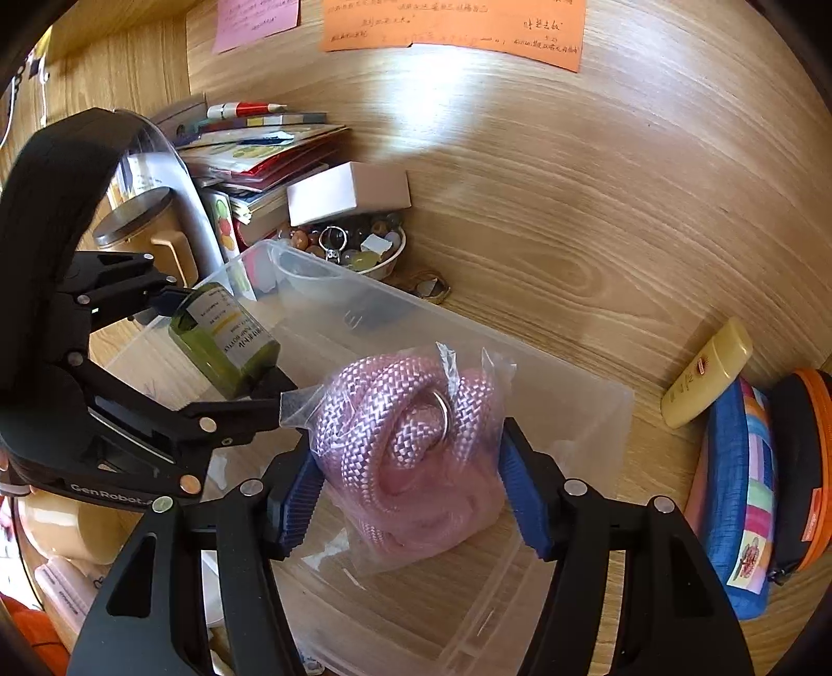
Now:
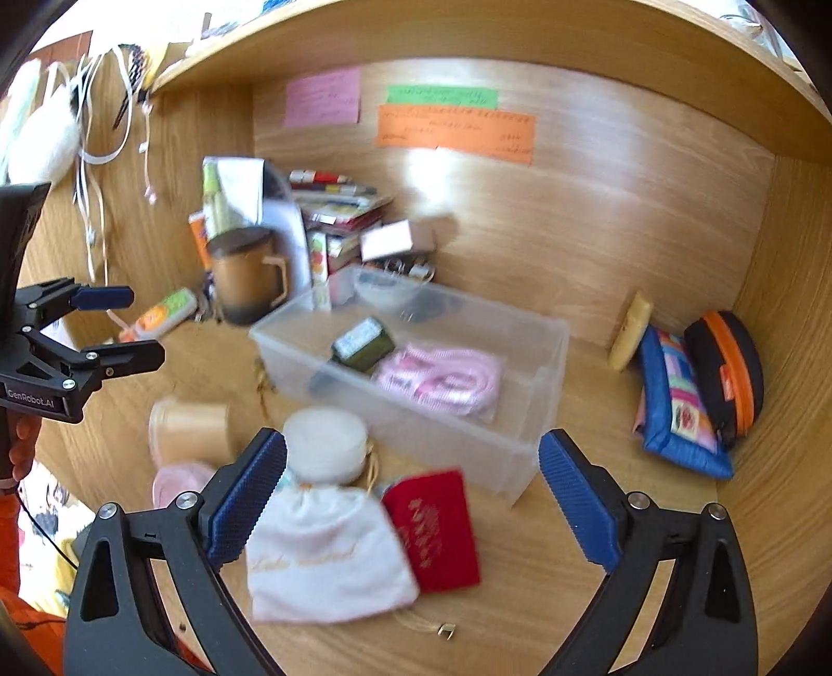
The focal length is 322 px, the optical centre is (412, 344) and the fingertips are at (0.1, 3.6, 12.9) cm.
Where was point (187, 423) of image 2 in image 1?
[44, 516]
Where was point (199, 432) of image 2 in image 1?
[55, 529]
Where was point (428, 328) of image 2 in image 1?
[384, 345]
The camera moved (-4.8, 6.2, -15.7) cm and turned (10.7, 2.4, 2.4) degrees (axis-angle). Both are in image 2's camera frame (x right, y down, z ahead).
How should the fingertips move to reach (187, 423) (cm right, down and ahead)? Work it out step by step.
In image 1: (44, 516)
Lens distortion: too large to triangulate
Estimated depth ~ 18.9 cm
Right of the camera ~ -16.5 cm
Down from the camera ~ 5.8 cm
From the fingertips = (right, down, depth) - fingertips = (-16.5, 5.8, 18.9) - (0.1, 3.6, 12.9) = (-16.6, 2.2, 6.0) cm
Between the fingers? no
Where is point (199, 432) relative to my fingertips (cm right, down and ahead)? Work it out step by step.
In image 1: (55, 529)
Lens distortion: too large to triangulate
Estimated depth ~ 19.2 cm
Right of the camera ~ -15.6 cm
Down from the camera ~ 6.4 cm
From the fingertips = (right, down, depth) - fingertips = (-15.6, 6.4, 19.2) - (0.1, 3.6, 12.9) = (-15.7, 2.8, 6.3) cm
Between the fingers? no
